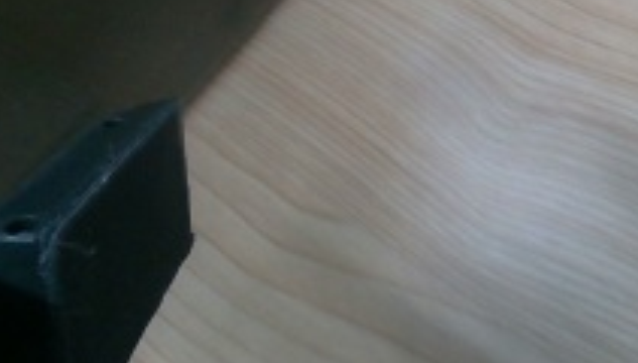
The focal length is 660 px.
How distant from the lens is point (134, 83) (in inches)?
7.64

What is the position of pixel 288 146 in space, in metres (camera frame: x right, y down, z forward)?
(-0.007, -0.009, 0.168)

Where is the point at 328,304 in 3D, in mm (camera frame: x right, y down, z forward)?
(2, 26, 145)

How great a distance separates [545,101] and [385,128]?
3.9 cm

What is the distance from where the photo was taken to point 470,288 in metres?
0.137

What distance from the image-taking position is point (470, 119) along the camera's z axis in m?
0.157

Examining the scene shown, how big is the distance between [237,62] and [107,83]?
0.040 meters

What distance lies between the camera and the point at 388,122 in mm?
163

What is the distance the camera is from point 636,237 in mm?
132

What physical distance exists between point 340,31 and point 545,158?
6.9 centimetres

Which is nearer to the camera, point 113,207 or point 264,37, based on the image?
point 113,207

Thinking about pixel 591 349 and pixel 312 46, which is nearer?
pixel 591 349

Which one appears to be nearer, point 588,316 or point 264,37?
point 588,316

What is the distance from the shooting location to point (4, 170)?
190mm

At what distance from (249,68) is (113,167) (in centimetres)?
11.2

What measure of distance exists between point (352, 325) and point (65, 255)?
0.083 m

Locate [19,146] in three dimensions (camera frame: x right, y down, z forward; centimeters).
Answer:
(-8.4, -1.0, 19.3)

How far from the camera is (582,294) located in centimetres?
13.0

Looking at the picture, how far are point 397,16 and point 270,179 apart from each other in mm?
58

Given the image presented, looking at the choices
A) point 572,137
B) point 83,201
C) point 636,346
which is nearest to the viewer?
point 83,201

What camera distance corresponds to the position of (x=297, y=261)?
15.2 cm

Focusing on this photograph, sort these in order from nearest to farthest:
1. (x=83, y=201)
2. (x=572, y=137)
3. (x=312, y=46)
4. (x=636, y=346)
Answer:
(x=83, y=201), (x=636, y=346), (x=572, y=137), (x=312, y=46)

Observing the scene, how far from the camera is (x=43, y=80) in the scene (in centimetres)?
20.4
